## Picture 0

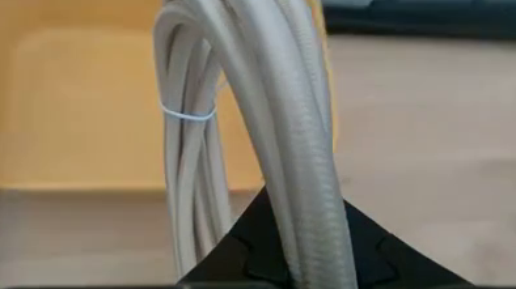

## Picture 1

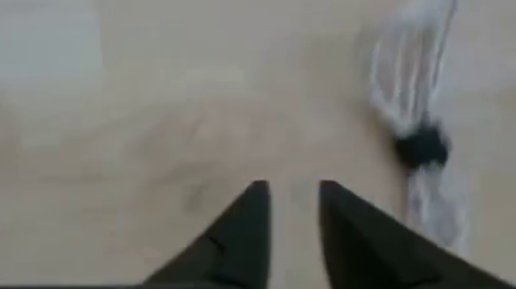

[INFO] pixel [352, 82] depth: 209 millimetres
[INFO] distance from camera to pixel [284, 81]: 201 millimetres
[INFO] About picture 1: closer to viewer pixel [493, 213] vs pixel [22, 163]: Pixel [22, 163]
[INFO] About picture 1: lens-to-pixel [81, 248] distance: 187 millimetres
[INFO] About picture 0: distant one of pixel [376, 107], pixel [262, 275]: Pixel [376, 107]
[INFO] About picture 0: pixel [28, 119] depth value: 269 millimetres
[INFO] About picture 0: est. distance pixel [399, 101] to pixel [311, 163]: 300 millimetres
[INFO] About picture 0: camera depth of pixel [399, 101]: 346 millimetres
